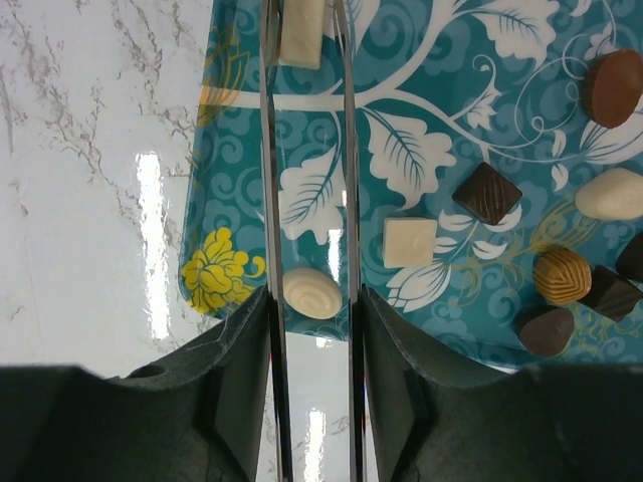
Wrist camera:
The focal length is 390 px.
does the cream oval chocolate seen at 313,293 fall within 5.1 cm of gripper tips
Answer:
no
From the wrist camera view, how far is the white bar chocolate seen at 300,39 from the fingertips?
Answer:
Close to 12 cm.
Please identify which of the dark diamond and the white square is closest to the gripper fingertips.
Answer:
The white square is nearest.
